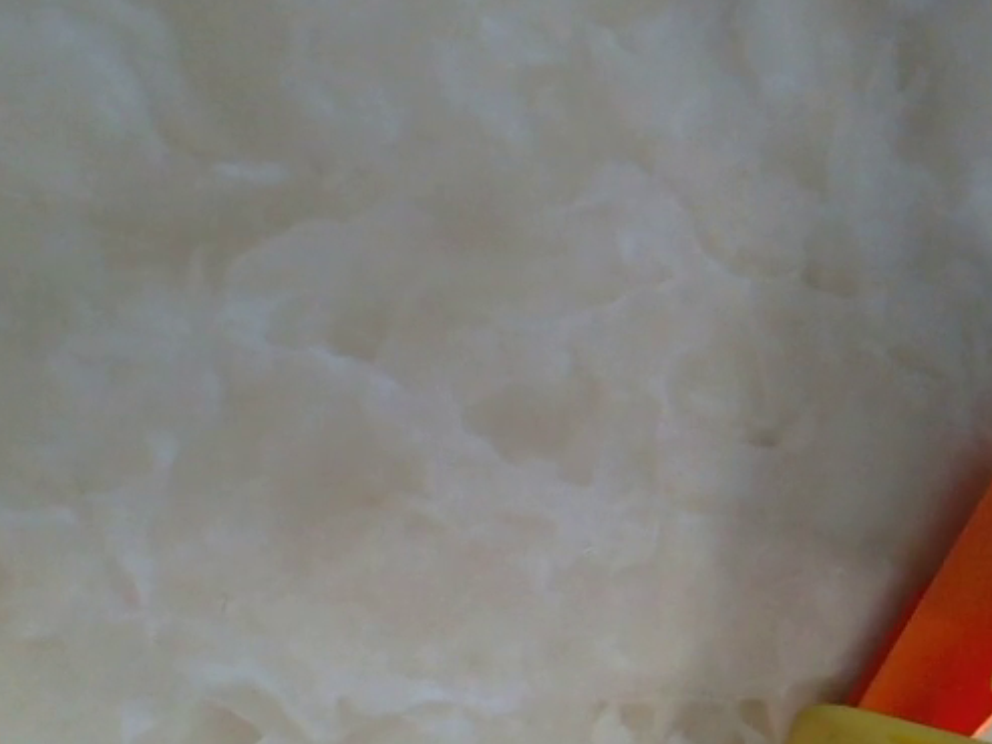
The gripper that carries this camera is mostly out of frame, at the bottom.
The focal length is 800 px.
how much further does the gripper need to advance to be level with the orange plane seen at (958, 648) Estimated 0.091m.
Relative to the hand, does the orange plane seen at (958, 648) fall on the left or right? The orange plane seen at (958, 648)? right.
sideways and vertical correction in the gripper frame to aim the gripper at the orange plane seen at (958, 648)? It's 0.147m to the right and 0.062m down.
